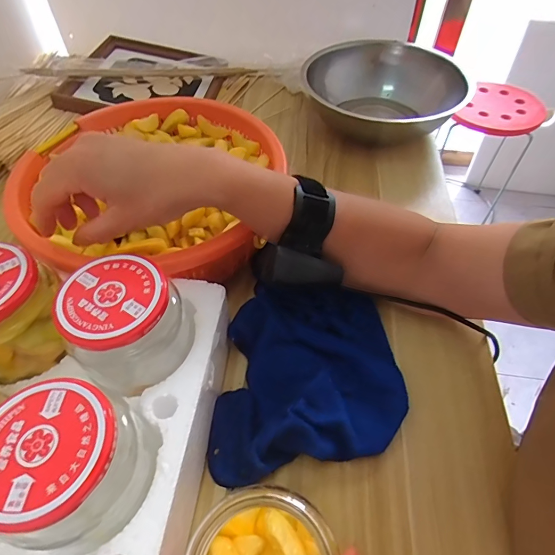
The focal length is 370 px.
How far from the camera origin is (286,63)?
69.6cm

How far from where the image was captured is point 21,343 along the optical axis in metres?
0.268

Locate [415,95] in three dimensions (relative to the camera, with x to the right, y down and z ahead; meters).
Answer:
(0.236, -0.312, 0.640)

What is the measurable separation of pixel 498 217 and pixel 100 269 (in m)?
1.824

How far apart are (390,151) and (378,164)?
0.131 ft

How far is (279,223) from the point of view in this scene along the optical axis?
0.301 m

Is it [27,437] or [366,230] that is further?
[366,230]

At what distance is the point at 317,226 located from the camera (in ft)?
1.004

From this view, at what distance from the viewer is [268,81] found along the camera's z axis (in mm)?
667

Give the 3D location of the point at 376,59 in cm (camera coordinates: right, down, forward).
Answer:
(16.6, -36.6, 62.5)

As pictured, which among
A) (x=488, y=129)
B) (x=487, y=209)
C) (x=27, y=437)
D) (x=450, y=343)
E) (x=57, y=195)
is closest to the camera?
(x=27, y=437)

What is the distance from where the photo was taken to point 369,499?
289 millimetres

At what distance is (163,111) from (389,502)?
0.480 metres

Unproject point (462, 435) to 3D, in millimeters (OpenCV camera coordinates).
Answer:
(157, 135, 317)

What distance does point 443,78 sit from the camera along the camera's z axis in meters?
0.605

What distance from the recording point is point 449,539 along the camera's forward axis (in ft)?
0.899

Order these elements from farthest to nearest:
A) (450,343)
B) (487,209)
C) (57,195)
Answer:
(487,209) → (450,343) → (57,195)

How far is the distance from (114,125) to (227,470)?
16.28 inches

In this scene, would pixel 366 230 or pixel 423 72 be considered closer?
pixel 366 230

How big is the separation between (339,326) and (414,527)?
16.9cm

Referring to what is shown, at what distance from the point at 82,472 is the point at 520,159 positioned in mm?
1935

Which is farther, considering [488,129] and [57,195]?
[488,129]

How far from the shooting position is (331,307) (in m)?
0.375
